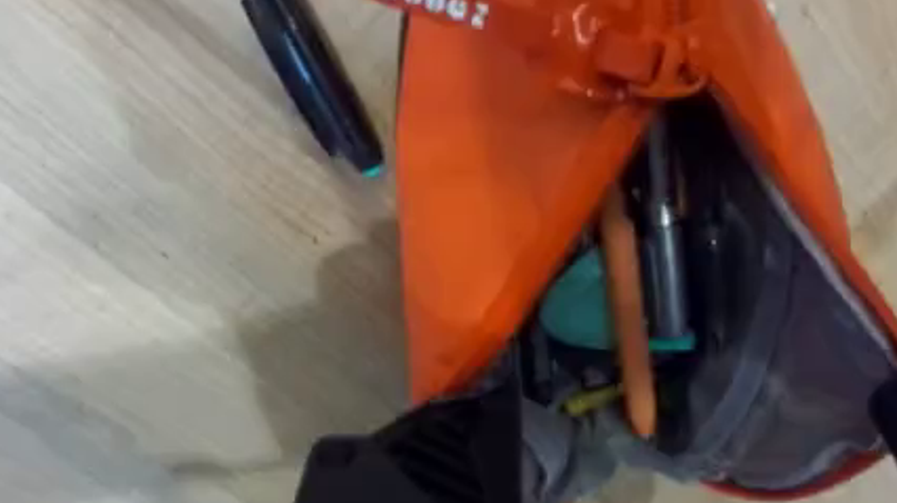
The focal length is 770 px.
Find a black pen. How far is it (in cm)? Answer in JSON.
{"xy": [304, 64], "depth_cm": 21.1}
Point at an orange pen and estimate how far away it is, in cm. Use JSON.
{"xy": [630, 310], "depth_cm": 24.0}
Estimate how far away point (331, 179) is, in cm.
23.8
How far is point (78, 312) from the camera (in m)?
0.238
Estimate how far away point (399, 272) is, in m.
0.258
